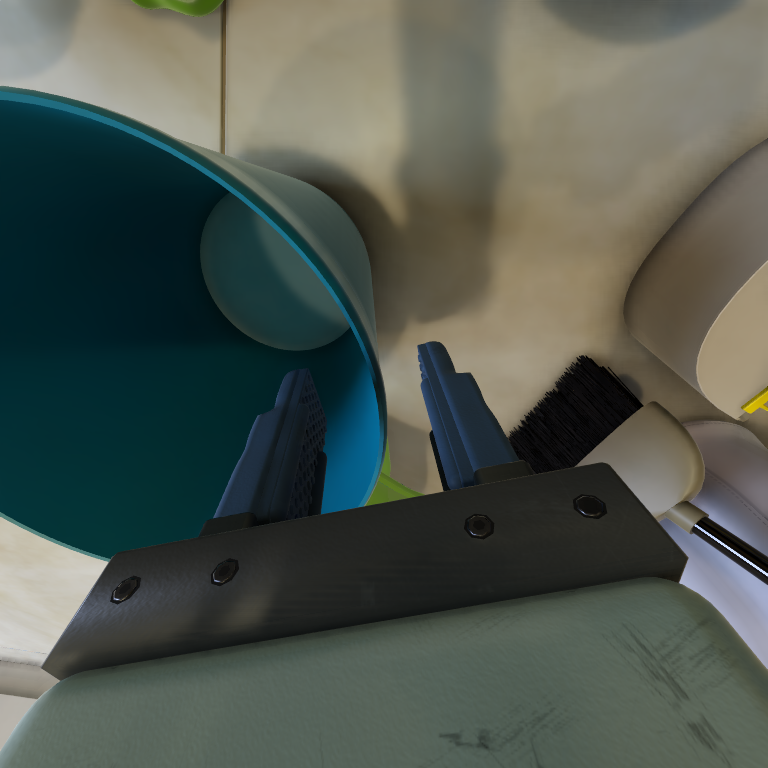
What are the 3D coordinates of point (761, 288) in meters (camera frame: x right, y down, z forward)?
(0.270, -0.068, 0.258)

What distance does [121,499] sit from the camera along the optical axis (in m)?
0.250

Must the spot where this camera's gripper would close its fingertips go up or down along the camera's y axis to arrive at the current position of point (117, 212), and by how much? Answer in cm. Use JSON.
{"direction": "up", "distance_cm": 12.1}

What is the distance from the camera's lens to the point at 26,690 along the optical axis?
934mm

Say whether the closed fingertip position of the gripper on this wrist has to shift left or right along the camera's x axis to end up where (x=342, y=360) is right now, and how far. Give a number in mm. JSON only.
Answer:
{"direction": "left", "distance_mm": 37}

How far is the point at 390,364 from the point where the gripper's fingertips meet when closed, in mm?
300

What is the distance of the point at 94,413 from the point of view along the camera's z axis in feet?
0.872

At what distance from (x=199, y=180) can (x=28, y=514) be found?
26.0 cm

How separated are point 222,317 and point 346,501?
303 millimetres

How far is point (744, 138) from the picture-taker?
0.319 meters

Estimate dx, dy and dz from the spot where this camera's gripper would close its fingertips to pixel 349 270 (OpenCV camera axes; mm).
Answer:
(-11, -58, 29)

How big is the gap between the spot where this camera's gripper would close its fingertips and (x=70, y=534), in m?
0.220

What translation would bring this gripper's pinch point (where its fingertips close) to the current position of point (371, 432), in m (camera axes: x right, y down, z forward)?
(-0.001, 0.027, 0.051)

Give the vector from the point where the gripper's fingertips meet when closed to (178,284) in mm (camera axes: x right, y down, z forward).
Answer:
(-200, -100, 209)

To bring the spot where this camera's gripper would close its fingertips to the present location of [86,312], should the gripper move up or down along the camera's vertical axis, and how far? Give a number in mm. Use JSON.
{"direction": "up", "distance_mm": 53}

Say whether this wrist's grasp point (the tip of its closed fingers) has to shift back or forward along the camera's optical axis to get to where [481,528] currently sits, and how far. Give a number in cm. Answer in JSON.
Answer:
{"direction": "back", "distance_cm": 9.6}

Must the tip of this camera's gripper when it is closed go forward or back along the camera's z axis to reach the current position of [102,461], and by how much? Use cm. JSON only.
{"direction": "forward", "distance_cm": 10.3}

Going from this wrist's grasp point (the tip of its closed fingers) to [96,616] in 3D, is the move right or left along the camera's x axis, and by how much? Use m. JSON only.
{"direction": "left", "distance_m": 0.041}

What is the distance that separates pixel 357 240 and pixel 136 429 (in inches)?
9.19

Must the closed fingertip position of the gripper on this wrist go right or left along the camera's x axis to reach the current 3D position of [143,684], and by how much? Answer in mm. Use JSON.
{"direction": "left", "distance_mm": 26}
